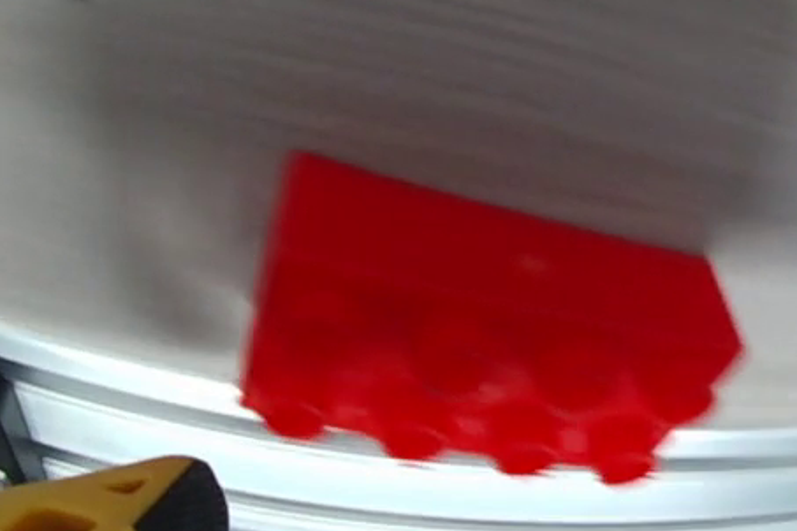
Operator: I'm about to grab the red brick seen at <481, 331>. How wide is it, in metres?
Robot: Around 0.032 m across.
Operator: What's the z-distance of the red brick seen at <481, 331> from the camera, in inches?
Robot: Roughly 3.3 in.
